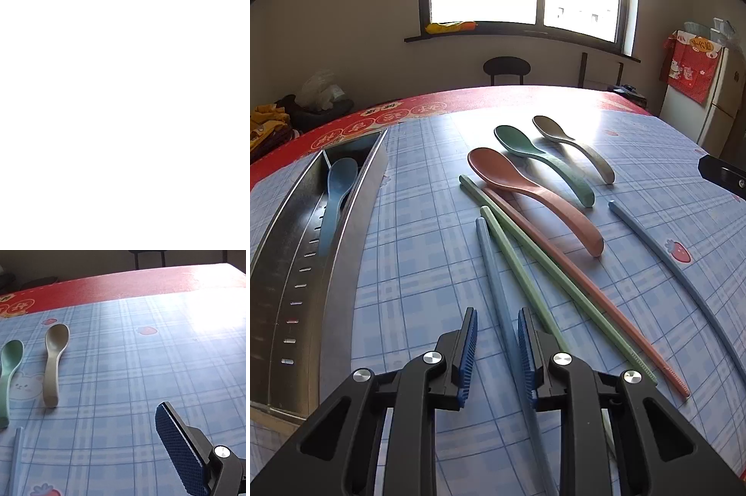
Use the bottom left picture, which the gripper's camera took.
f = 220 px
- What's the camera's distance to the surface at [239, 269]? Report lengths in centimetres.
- 124.8 cm
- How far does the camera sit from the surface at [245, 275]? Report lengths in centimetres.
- 47.8 cm
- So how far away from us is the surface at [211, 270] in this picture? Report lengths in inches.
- 20.6 in
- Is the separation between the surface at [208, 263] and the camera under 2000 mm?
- yes
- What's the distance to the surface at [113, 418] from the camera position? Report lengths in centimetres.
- 20.2 cm
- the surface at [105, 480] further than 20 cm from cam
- no
